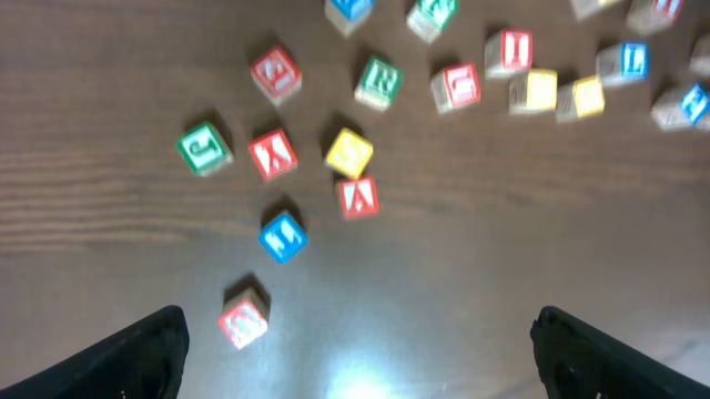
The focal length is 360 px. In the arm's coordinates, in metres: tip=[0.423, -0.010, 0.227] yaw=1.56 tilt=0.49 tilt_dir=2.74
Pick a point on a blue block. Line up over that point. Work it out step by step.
Blue block: pixel (282, 237)
Spot straight below the gripper: (306, 238)
Error right in the image: about -0.019 m
Error up in the image: about 0.001 m
Image right, in the arm's axes = (cos(yaw), sin(yaw)) = (cos(1.56), sin(1.56)) = (0.011, 1.000)
Image up, in the arm's axes = (-sin(yaw), cos(yaw)) = (-1.000, 0.011)
Move = error right * image right + error up * image up = -0.019 * (0.011, 1.000) + 0.001 * (-1.000, 0.011) = (-0.001, -0.019) m
Goal = tip + move = (0.423, -0.010) + (-0.001, -0.019) = (0.422, -0.029) m
Distance to move = sqrt((-0.001)^2 + (-0.019)^2) = 0.019 m
Lined up before moving (within 0.02 m)? 0.019 < 0.02, so yes
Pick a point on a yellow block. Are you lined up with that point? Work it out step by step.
Yellow block: pixel (588, 87)
Spot straight below the gripper: (306, 238)
Error right in the image: about 0.260 m
Error up in the image: about 0.141 m
Image right, in the arm's axes = (cos(yaw), sin(yaw)) = (cos(1.56), sin(1.56)) = (0.011, 1.000)
Image up, in the arm's axes = (-sin(yaw), cos(yaw)) = (-1.000, 0.011)
Move = error right * image right + error up * image up = 0.260 * (0.011, 1.000) + 0.141 * (-1.000, 0.011) = (-0.138, 0.262) m
Goal = tip + move = (0.423, -0.010) + (-0.138, 0.262) = (0.285, 0.252) m
Distance to move = sqrt((-0.138)^2 + 0.262^2) = 0.296 m
Lined up (within 0.02 m)? 0.296 >= 0.02, so no
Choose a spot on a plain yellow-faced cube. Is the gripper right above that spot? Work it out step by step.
Plain yellow-faced cube: pixel (348, 155)
Spot straight below the gripper: (306, 238)
Error right in the image: about 0.034 m
Error up in the image: about 0.068 m
Image right, in the arm's axes = (cos(yaw), sin(yaw)) = (cos(1.56), sin(1.56)) = (0.011, 1.000)
Image up, in the arm's axes = (-sin(yaw), cos(yaw)) = (-1.000, 0.011)
Move = error right * image right + error up * image up = 0.034 * (0.011, 1.000) + 0.068 * (-1.000, 0.011) = (-0.068, 0.035) m
Goal = tip + move = (0.423, -0.010) + (-0.068, 0.035) = (0.355, 0.025) m
Distance to move = sqrt((-0.068)^2 + 0.035^2) = 0.076 m
Lined up (within 0.02 m)? 0.076 >= 0.02, so no
